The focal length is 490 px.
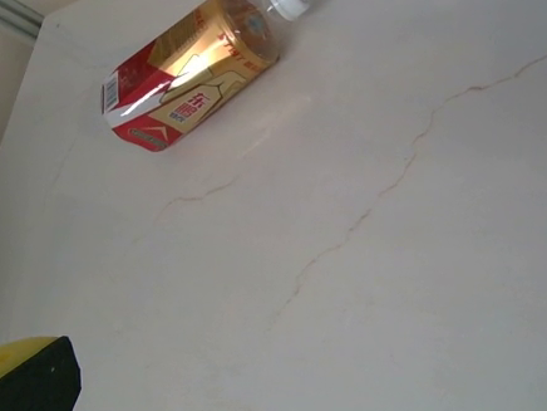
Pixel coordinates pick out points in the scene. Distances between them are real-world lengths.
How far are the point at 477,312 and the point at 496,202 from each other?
0.056 m

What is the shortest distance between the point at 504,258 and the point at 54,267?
431mm

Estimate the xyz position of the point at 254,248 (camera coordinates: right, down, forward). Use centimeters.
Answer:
(-1.3, 2.9, 34.3)

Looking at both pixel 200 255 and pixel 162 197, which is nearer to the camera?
pixel 200 255

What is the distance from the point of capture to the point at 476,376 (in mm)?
229

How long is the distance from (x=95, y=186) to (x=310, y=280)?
28.7 cm

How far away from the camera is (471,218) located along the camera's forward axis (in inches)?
9.87

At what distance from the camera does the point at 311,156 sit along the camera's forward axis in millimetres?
333

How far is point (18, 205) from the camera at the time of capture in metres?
0.605

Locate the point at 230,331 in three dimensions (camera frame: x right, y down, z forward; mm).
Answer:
(-28, 84, 336)

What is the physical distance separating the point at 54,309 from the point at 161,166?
17.6 cm

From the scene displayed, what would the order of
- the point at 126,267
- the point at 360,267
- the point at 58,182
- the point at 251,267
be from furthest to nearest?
the point at 58,182 → the point at 126,267 → the point at 251,267 → the point at 360,267

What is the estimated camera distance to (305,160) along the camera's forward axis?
0.335m

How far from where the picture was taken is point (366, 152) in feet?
0.999

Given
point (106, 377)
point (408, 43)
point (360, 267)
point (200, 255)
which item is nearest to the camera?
point (360, 267)

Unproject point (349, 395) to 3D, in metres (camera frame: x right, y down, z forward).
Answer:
(0.041, 0.103, 0.268)

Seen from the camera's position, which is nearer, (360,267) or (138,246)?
(360,267)

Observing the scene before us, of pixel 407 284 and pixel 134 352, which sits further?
pixel 134 352

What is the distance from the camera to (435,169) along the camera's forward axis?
10.69 inches

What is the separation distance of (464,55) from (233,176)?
18.4 cm

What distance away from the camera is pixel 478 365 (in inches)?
9.04

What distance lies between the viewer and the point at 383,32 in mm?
323

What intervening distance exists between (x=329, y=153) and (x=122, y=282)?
218 mm
